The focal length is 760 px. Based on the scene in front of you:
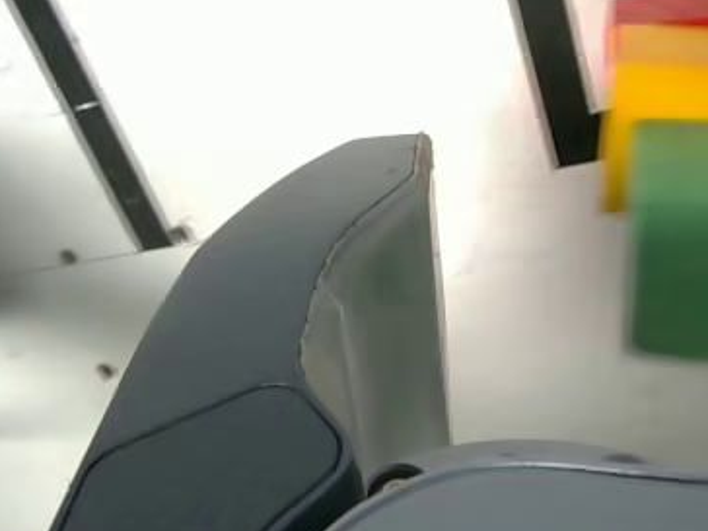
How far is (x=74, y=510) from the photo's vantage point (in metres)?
0.070

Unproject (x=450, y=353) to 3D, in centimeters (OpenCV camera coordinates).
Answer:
(4.2, 3.7, 32.9)

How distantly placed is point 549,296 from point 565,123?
0.074 m

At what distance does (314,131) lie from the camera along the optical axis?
0.291 meters

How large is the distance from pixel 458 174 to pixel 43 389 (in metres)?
0.266

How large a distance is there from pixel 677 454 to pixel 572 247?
11.1 cm

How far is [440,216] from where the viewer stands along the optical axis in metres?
0.295

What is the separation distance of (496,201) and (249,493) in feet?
0.752

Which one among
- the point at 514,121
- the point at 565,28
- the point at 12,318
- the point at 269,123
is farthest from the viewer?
the point at 12,318

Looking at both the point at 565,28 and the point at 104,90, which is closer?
the point at 565,28

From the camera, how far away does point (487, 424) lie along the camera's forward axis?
343 mm

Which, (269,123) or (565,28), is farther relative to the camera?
(269,123)

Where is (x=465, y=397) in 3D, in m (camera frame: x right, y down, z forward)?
(0.050, 0.058, 0.339)

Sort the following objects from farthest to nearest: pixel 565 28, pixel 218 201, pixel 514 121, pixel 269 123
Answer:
pixel 218 201 → pixel 269 123 → pixel 514 121 → pixel 565 28

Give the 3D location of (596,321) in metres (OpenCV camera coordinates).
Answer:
(0.097, 0.022, 0.298)

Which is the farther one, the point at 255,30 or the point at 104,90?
the point at 104,90

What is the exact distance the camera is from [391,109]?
277 mm

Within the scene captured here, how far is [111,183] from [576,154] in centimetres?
19.7

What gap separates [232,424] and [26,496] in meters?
0.464

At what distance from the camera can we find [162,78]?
29.9 centimetres

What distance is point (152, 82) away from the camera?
0.302 metres

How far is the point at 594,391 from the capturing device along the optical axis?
0.317m

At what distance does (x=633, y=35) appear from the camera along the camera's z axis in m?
0.189
